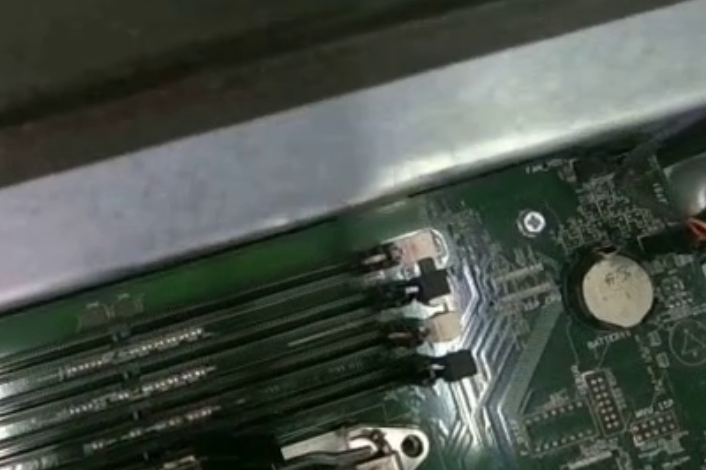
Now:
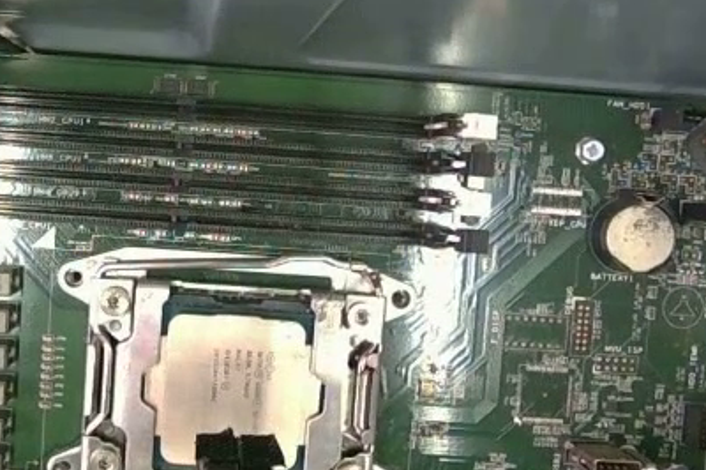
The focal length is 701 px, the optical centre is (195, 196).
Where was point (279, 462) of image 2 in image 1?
out of view
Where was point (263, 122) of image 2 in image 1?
[204, 316]
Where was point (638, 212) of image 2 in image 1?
[603, 267]
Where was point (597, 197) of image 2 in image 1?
[558, 264]
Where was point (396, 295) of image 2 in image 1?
[406, 444]
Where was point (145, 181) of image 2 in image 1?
[104, 426]
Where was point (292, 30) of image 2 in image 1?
hidden
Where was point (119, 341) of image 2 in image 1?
out of view
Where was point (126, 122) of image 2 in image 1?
[62, 370]
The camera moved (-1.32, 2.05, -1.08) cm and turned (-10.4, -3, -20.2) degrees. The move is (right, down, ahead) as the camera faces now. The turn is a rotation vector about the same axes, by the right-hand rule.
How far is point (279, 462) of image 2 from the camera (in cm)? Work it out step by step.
Same point in image 1: out of view, so can't triangulate
Estimated depth ≈ 14.9 cm
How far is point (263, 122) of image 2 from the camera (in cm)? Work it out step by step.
Same point in image 1: (204, 316)
Lens distortion: small
Corrected for the turn = (204, 316) rotated by (10.4, 3, 20.2) degrees = (220, 192)
Disparity in y = 192 − 122 = 70 px
Pixels from centre = 192 − 196 = -4 px
Depth = (focal length × move down − pixels from centre × move ahead) / disparity = (701 × 2.05 − (-4) × (-1.08)) / 70 = (1437.05 − 4.32) / 70 = 1432.73 / 70 = 20.5 cm
